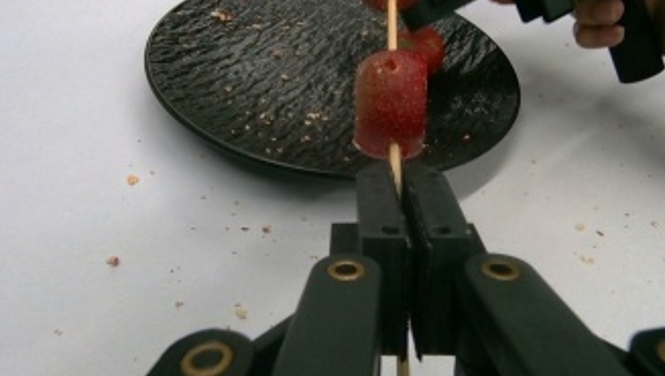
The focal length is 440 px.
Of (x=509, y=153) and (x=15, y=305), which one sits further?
(x=509, y=153)

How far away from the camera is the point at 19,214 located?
18.1 centimetres

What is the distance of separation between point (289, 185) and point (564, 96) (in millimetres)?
201

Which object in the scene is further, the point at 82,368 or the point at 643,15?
the point at 643,15

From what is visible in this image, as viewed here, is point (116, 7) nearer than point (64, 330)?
No

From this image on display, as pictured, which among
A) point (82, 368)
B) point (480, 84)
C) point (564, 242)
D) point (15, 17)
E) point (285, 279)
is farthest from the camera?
point (15, 17)

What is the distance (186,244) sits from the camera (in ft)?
0.587

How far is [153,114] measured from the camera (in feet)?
0.758

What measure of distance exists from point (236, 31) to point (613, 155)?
0.774ft

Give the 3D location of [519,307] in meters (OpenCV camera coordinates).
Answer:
(0.026, 0.017, 0.061)

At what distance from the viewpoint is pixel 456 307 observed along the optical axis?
76mm

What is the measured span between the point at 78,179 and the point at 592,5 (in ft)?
0.896

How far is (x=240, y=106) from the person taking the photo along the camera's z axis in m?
0.222

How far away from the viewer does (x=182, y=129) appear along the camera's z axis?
0.739 ft

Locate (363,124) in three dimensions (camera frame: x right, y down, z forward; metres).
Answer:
(0.008, -0.016, 0.110)

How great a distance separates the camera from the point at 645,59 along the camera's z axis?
23.7 cm

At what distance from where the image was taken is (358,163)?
19.3cm

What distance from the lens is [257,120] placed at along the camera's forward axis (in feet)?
0.704

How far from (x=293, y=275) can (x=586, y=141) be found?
0.194 meters

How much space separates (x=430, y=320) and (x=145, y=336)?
0.113 metres

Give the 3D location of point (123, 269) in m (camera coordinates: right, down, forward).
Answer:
(-0.078, 0.030, 0.169)

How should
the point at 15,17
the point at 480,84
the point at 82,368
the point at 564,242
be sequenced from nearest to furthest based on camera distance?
the point at 82,368
the point at 564,242
the point at 480,84
the point at 15,17

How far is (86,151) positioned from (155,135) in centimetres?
3.1
